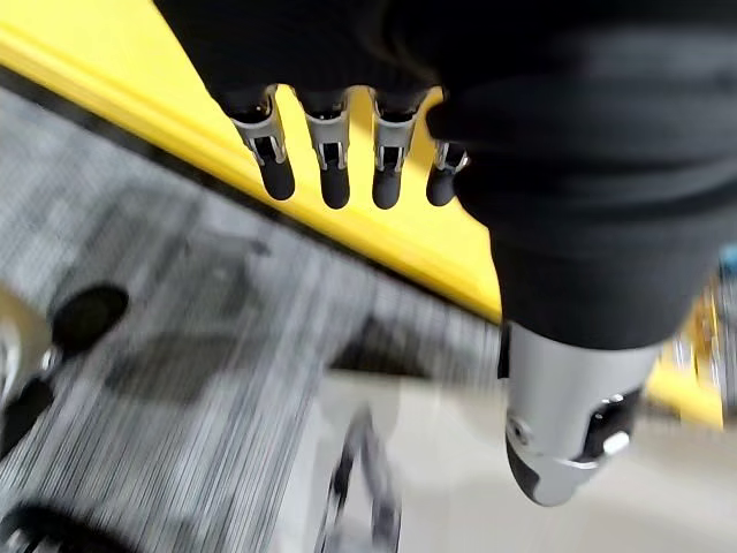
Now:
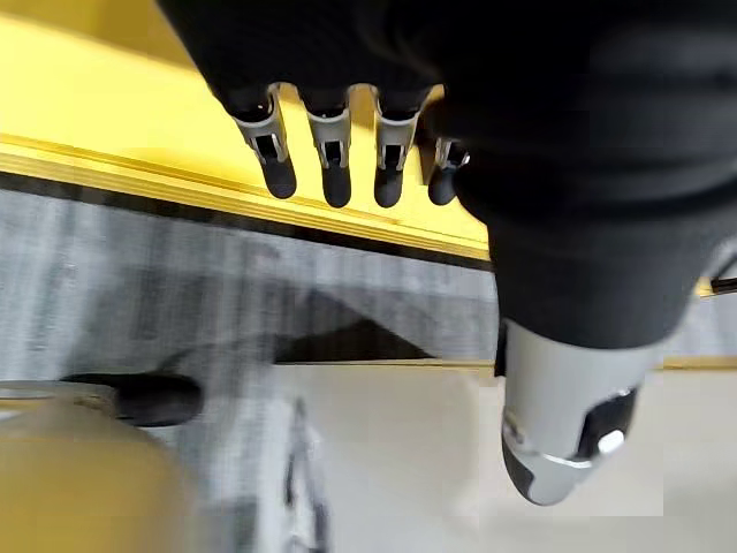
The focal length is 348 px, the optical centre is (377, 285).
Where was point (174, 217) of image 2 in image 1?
[267, 220]
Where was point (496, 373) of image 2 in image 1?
on the gripper
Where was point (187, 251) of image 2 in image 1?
[269, 251]
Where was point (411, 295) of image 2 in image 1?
[444, 340]
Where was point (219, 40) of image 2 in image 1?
on the gripper
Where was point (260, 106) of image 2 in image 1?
on the gripper
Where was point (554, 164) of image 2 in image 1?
on the gripper
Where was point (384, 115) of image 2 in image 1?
on the gripper
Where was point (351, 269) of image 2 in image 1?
[398, 302]
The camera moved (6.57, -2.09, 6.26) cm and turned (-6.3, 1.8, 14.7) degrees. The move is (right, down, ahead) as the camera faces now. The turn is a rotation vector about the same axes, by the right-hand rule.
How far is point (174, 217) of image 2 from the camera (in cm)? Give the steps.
Match in image 1: (267, 220)
Lens distortion: small
Without the rotation = (267, 220) rotated by (6.3, -1.8, -14.7) degrees = (234, 212)
Shift in x = 234 − 174 = 60 px
Pixels from centre = 234 − 377 = -143 px
Depth = (focal length × move right − pixels from centre × move ahead) / shift = (348 × 6.57 − (-143) × 6.26) / 60 = (2286.36 − (-895.18)) / 60 = 3181.54 / 60 = 53.0 cm
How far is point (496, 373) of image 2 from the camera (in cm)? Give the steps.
Match in image 1: it moves with the camera, so can't triangulate
Depth by eye ≈ 9.8 cm
